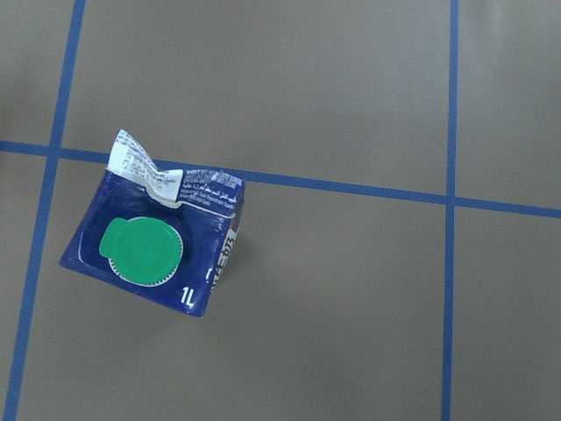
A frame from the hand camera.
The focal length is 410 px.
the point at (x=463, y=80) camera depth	0.465 m.
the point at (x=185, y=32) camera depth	0.415 m.
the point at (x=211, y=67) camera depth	0.416 m.
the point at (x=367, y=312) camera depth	0.412 m.
